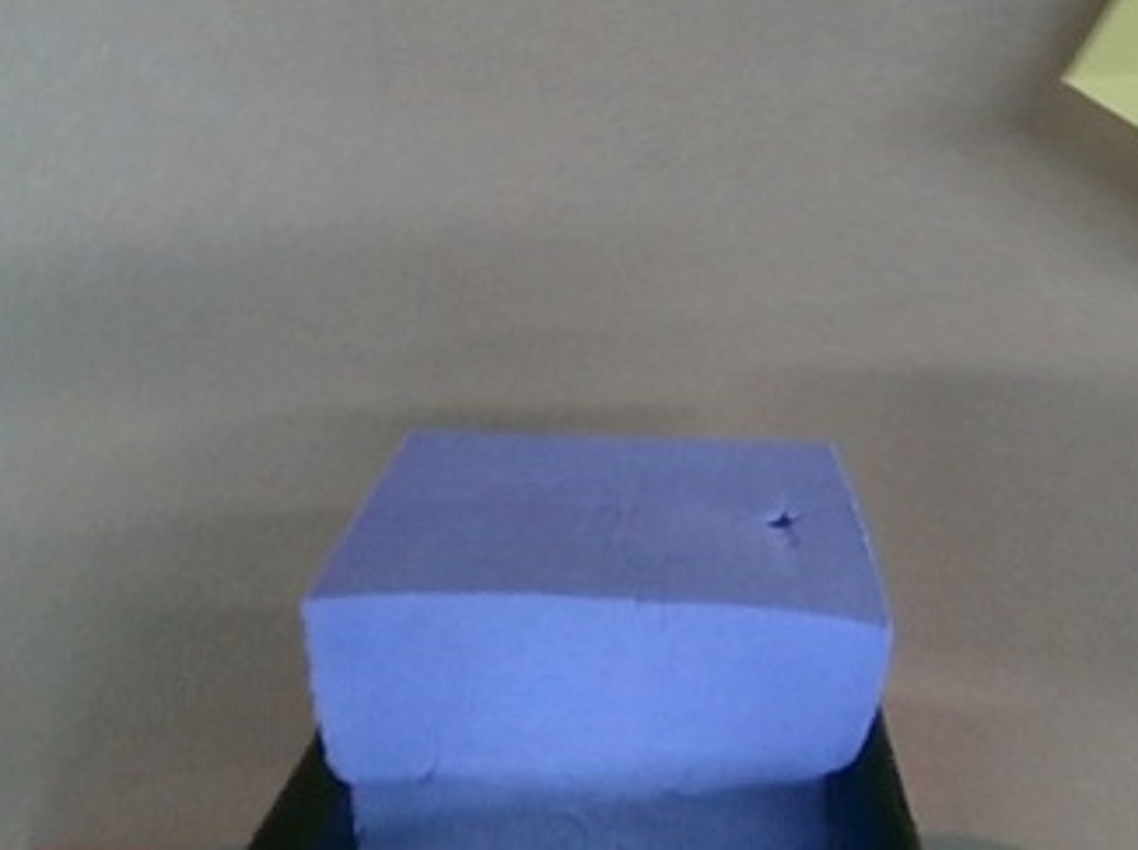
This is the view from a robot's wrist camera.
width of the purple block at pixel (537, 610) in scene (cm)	6
